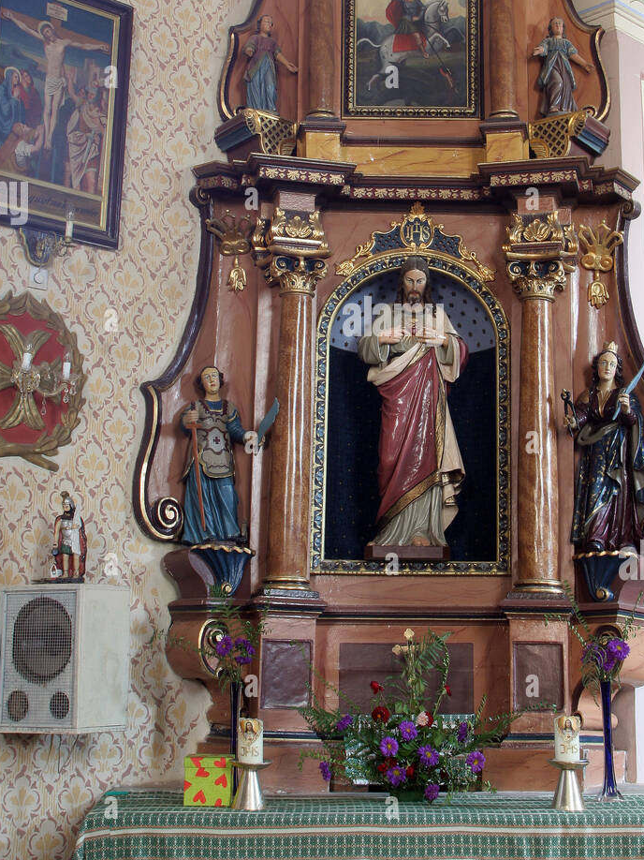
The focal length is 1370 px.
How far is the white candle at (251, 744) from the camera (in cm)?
645.3
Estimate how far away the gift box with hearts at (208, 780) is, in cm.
653.1
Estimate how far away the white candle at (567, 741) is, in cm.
655.9
